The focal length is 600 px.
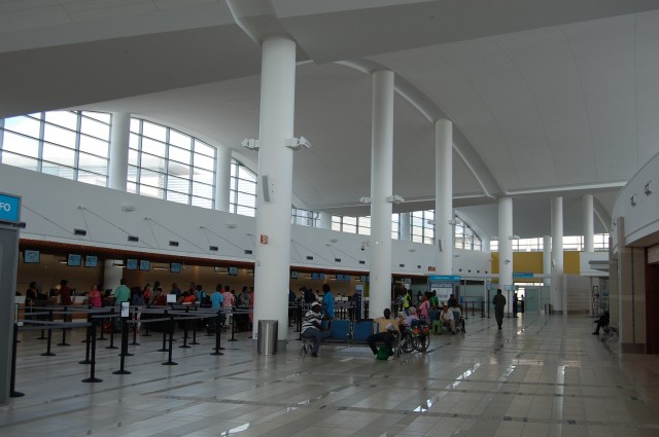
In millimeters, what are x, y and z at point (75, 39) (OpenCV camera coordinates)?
(-5963, -4209, 14148)

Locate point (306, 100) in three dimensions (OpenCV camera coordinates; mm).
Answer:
(-1078, -5509, 28016)

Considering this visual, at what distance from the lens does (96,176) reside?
25578 mm

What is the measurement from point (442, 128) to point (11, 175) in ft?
59.6

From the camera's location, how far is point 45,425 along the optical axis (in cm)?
625

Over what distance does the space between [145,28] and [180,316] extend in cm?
665

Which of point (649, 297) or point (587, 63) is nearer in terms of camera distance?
point (649, 297)

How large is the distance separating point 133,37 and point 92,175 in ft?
42.5

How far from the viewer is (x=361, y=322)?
13.3 m

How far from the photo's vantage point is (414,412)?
7.15 metres

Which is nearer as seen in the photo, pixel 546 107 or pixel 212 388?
pixel 212 388

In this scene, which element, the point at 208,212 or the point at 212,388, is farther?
the point at 208,212

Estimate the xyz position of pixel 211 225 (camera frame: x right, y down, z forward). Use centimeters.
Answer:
(-507, 31, 2592)

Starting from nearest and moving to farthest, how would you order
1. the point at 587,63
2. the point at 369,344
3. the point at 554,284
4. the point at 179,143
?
the point at 369,344 → the point at 587,63 → the point at 179,143 → the point at 554,284

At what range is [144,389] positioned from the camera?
8484mm

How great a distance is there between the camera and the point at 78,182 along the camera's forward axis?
65.7ft

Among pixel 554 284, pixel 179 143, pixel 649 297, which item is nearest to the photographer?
pixel 649 297

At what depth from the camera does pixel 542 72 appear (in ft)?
76.5

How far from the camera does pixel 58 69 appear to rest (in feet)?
51.9

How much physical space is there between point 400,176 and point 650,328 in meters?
22.1

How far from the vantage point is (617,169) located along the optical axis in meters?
32.5

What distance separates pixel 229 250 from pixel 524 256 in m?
26.6

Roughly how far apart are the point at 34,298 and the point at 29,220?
251 centimetres
